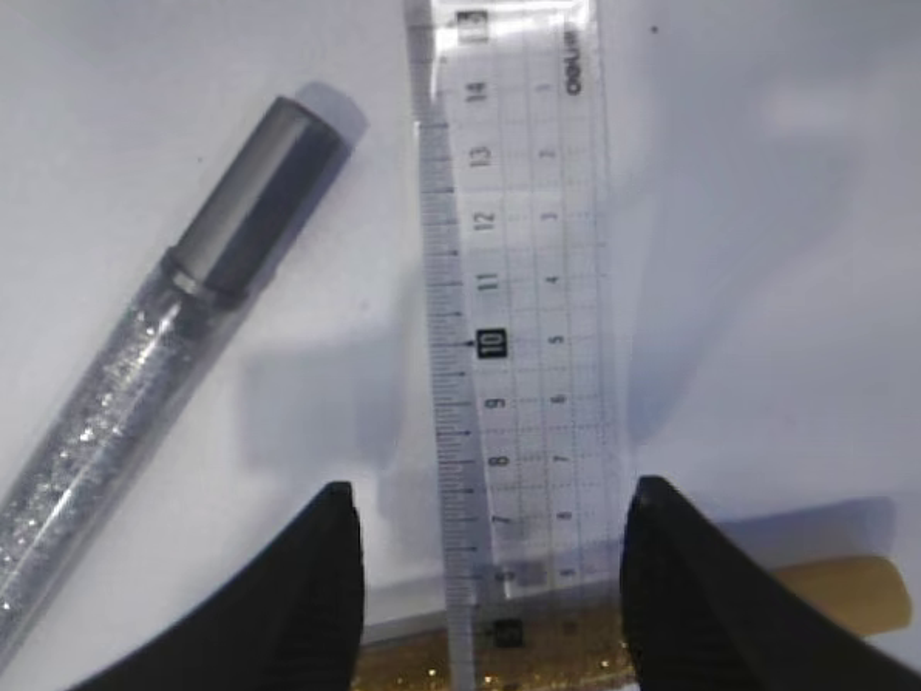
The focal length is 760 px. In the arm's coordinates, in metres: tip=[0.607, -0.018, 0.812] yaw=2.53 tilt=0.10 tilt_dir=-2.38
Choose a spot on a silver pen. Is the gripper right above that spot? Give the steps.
Silver pen: at (156, 373)
Going straight down, the gripper lands at: (487, 457)
Gap right in the image ≈ -0.052 m
Gap up in the image ≈ 0.020 m
Image right, in the arm's axes = (cos(yaw), sin(yaw)) = (cos(2.53), sin(2.53)) = (-0.819, 0.574)
Image up, in the arm's axes = (-sin(yaw), cos(yaw)) = (-0.574, -0.819)
Move = gap right * image right + gap up * image up = -0.052 * (-0.819, 0.574) + 0.020 * (-0.574, -0.819) = (0.031, -0.046) m
Goal = tip + move = (0.607, -0.018) + (0.031, -0.046) = (0.638, -0.064) m
Length of the move = sqrt(0.031^2 + (-0.046)^2) = 0.055 m
Lined up (within 0.02 m)? 0.055 >= 0.02, so no
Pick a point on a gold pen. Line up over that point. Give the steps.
Gold pen: at (580, 656)
Going straight down, the gripper lands at: (487, 457)
Gap right in the image ≈ 0.016 m
Gap up in the image ≈ -0.032 m
Image right, in the arm's axes = (cos(yaw), sin(yaw)) = (cos(2.53), sin(2.53)) = (-0.819, 0.574)
Image up, in the arm's axes = (-sin(yaw), cos(yaw)) = (-0.574, -0.819)
Move = gap right * image right + gap up * image up = 0.016 * (-0.819, 0.574) + (-0.032) * (-0.574, -0.819) = (0.005, 0.035) m
Goal = tip + move = (0.607, -0.018) + (0.005, 0.035) = (0.612, 0.017) m
Length of the move = sqrt(0.005^2 + 0.035^2) = 0.035 m
Lined up before moving (within 0.02 m)? 0.035 >= 0.02, so no
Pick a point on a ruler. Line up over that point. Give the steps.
Ruler: at (518, 309)
Going straight down, the gripper lands at: (487, 457)
Gap right in the image ≈ 0.005 m
Gap up in the image ≈ 0.027 m
Image right, in the arm's axes = (cos(yaw), sin(yaw)) = (cos(2.53), sin(2.53)) = (-0.819, 0.574)
Image up, in the arm's axes = (-sin(yaw), cos(yaw)) = (-0.574, -0.819)
Move = gap right * image right + gap up * image up = 0.005 * (-0.819, 0.574) + 0.027 * (-0.574, -0.819) = (-0.020, -0.019) m
Goal = tip + move = (0.607, -0.018) + (-0.020, -0.019) = (0.587, -0.037) m
Length of the move = sqrt((-0.020)^2 + (-0.019)^2) = 0.028 m
Lined up before moving (within 0.02 m)? 0.028 >= 0.02, so no
